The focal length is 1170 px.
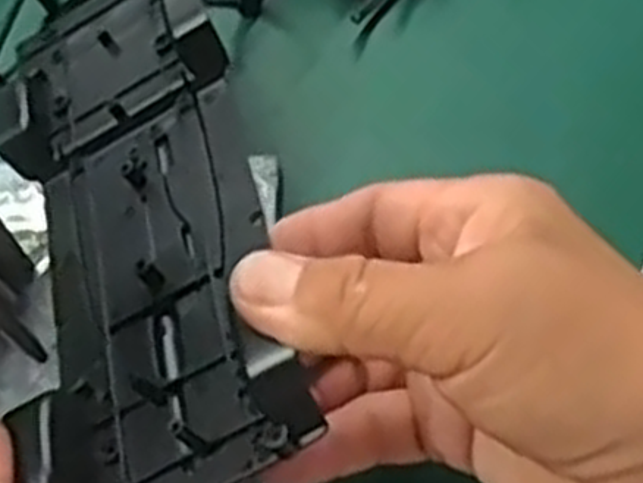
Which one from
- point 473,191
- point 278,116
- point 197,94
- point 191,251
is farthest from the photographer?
point 278,116

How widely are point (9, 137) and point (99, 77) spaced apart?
3.4cm

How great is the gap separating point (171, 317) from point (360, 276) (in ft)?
0.255

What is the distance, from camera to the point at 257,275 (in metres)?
0.268

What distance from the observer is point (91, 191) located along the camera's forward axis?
1.172 feet

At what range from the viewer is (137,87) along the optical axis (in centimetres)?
36.8

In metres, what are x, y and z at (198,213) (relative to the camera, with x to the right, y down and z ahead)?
(-0.034, -0.008, 0.331)

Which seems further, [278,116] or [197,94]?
[278,116]

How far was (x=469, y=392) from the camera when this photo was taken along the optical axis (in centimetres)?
24.4

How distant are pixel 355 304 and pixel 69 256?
12.4cm

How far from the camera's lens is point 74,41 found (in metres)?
0.393

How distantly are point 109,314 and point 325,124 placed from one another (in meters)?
0.124

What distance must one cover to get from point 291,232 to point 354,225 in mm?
18

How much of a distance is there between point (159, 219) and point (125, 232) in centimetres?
1.1

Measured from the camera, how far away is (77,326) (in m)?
0.330

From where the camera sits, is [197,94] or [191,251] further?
[197,94]

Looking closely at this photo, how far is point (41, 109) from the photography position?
1.242ft

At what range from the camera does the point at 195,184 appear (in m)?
0.338

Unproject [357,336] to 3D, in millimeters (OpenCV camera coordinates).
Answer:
(8, 21, 255)

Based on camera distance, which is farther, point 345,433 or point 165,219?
point 165,219

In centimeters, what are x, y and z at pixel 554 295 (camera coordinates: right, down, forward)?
(4.8, 1.1, 24.1)

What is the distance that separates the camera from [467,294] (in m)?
0.244

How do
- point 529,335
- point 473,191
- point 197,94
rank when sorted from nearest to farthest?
point 529,335 → point 473,191 → point 197,94
